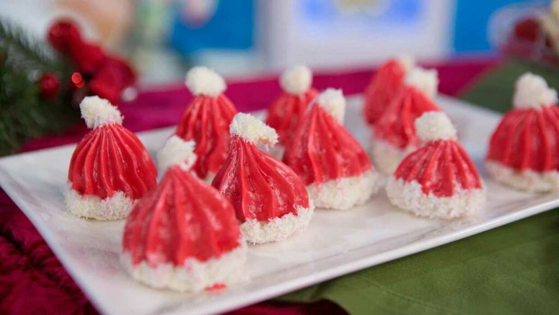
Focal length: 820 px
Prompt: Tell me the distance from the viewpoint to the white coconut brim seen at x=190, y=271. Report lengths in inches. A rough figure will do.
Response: 13 in

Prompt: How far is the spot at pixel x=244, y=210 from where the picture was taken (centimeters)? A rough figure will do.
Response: 37 cm

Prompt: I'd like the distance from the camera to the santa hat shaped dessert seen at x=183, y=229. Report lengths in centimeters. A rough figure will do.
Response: 34 cm

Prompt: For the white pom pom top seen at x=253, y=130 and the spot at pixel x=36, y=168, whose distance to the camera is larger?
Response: The spot at pixel x=36, y=168

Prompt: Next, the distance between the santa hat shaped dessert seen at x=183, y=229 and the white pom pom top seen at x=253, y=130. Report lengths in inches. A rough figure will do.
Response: 2 in

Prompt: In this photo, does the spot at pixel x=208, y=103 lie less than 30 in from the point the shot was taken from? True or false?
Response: True

